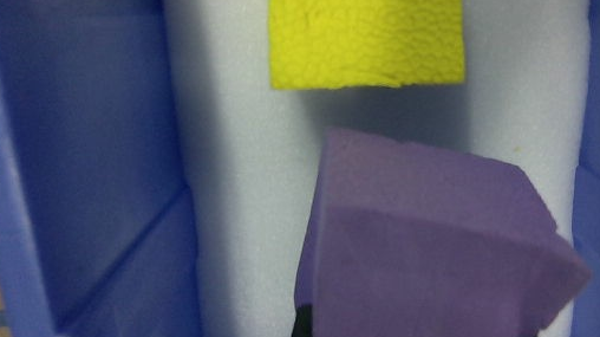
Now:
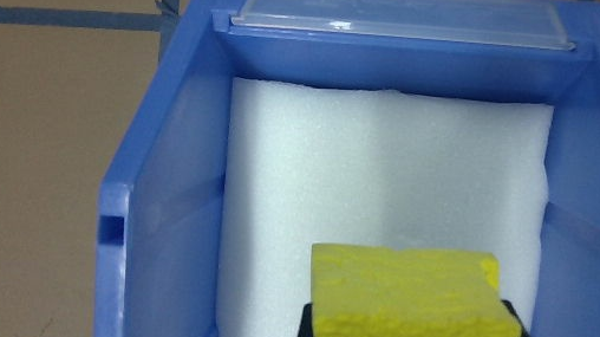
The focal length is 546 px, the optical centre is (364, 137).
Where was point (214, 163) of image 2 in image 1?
out of view
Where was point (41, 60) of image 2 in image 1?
out of view
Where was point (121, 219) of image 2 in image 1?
out of view
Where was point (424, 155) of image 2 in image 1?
out of view
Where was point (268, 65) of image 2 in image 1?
out of view
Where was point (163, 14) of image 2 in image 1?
out of view
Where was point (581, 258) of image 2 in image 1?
out of view
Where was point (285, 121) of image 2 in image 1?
out of view
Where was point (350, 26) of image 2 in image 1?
out of view
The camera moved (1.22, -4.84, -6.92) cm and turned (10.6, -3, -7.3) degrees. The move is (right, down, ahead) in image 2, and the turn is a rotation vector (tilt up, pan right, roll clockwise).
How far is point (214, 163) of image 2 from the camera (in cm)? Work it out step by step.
Same point in image 1: out of view, so can't triangulate
Depth ≈ 27.6 cm
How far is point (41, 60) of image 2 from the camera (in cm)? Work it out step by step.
Same point in image 1: out of view, so can't triangulate
Depth ≈ 32.5 cm
